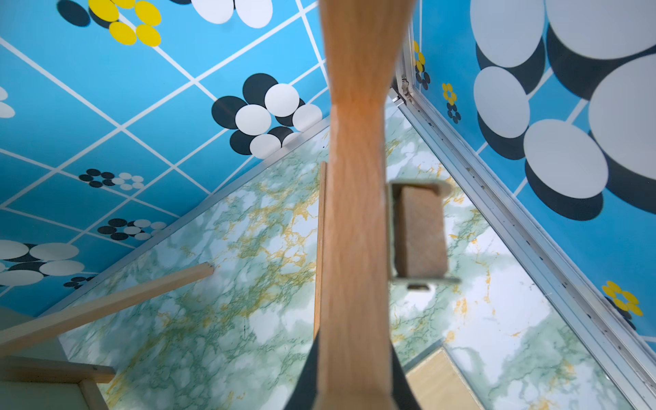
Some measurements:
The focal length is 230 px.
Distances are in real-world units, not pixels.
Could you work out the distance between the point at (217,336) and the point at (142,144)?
277 mm
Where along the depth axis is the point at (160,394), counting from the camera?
317 mm
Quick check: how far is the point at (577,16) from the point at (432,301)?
248 mm
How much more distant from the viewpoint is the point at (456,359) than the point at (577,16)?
84 mm
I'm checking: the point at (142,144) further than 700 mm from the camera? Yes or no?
no
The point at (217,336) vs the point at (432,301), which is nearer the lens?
the point at (432,301)
